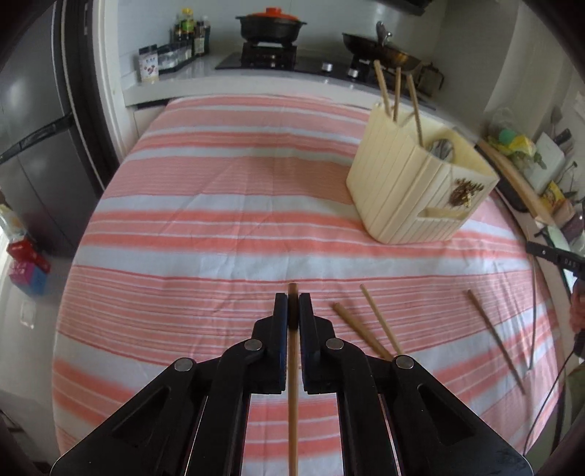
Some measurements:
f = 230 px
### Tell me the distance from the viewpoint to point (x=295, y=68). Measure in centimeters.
52.6 centimeters

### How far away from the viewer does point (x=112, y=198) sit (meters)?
0.234 meters

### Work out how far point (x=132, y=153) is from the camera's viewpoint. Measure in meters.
0.294 meters

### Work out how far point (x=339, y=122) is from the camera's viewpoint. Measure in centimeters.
43.7 centimeters

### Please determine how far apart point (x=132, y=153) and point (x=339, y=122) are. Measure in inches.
16.4 inches

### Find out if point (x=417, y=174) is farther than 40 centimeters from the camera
no

